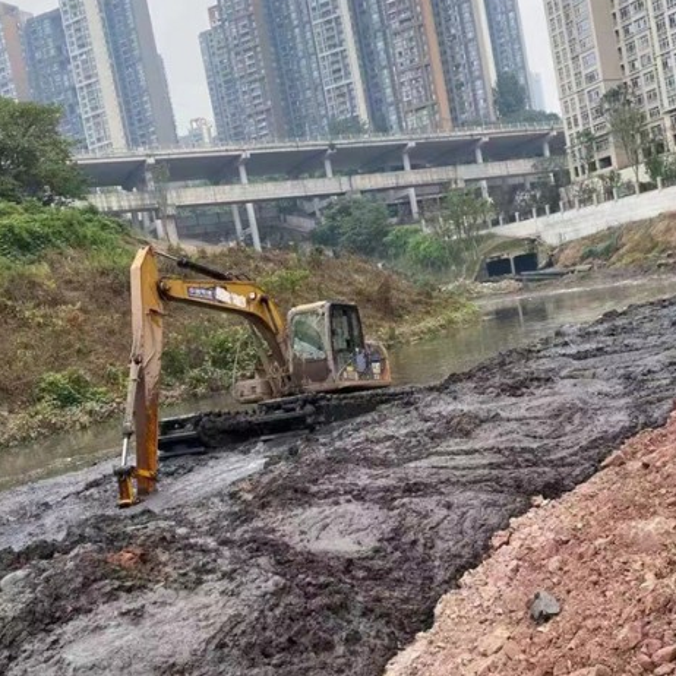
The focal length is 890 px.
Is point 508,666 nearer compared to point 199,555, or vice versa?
point 508,666

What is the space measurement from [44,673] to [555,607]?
355 centimetres

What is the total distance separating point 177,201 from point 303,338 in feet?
214

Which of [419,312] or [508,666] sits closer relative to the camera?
[508,666]

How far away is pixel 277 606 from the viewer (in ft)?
21.8

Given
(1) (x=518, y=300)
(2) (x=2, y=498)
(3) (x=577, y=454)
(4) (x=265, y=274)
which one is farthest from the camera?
(1) (x=518, y=300)

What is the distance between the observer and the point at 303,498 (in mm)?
9969

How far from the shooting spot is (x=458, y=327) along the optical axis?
3755 centimetres

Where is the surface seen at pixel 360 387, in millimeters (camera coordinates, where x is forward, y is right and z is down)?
(15883, 406, 880)

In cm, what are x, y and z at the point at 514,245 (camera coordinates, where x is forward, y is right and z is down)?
(7631, 1511, -794)

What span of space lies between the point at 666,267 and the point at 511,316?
14545mm

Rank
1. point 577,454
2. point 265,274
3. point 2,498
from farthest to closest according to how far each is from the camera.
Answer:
point 265,274
point 2,498
point 577,454

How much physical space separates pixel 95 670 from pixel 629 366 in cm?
1203

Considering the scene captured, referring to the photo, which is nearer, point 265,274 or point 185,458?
point 185,458

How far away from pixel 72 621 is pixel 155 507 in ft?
12.9

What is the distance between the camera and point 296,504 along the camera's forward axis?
32.1 feet

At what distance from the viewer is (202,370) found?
25.9 m

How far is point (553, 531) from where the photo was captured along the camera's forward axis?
6.99m

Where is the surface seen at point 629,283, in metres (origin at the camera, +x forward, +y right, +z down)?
(47.55, 15.62, -2.93)

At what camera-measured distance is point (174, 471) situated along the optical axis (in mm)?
13419

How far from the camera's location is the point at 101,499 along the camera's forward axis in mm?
12414

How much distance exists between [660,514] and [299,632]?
2689mm

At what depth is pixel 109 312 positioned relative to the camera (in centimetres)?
3126
